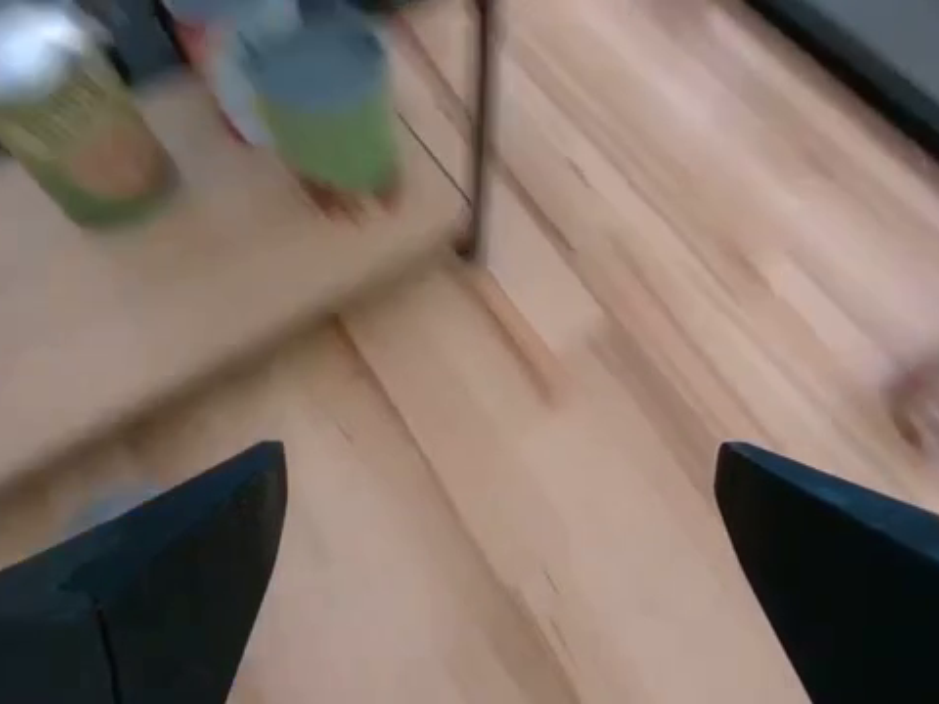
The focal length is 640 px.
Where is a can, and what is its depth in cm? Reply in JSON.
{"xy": [36, 81], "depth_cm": 27.2}
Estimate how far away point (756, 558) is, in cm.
9.6
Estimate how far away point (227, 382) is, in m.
0.367
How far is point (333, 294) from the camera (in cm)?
34.1
